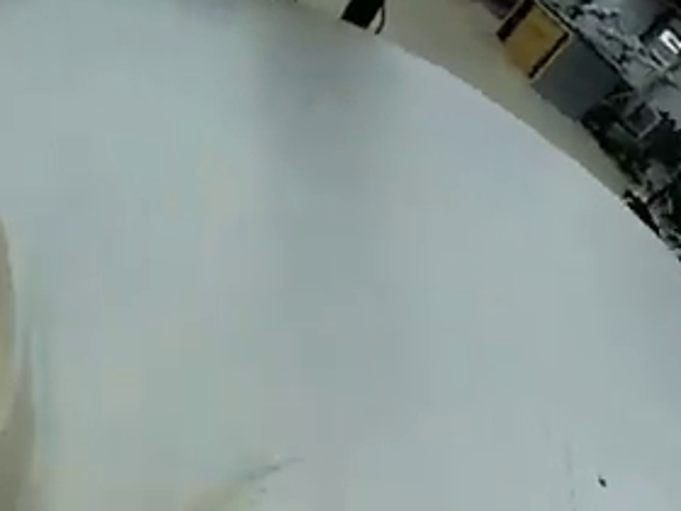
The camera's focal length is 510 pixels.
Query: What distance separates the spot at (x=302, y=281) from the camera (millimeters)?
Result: 257
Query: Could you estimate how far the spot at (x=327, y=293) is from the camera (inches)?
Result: 10.2
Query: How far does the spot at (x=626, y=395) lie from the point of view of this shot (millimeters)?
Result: 391
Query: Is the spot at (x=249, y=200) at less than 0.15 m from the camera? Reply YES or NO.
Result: NO
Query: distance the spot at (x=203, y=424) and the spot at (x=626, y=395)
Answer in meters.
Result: 0.375
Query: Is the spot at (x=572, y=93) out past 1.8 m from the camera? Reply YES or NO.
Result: YES
